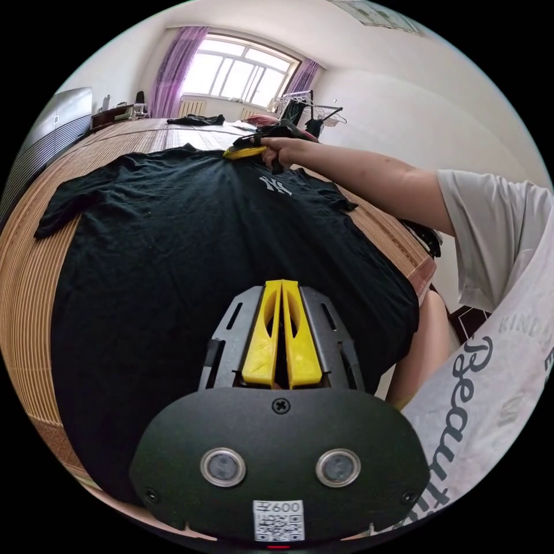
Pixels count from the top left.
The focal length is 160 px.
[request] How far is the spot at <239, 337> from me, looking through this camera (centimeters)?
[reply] 7.8 centimeters or so.
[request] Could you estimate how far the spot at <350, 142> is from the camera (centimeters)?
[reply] That's 251.4 centimeters.
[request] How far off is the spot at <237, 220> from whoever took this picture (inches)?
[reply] That's 10.4 inches.
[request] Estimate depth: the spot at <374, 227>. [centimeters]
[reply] That's 58.5 centimeters.
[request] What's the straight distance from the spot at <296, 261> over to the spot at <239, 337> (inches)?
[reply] About 7.9 inches apart.
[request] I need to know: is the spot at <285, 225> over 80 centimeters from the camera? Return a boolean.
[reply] false
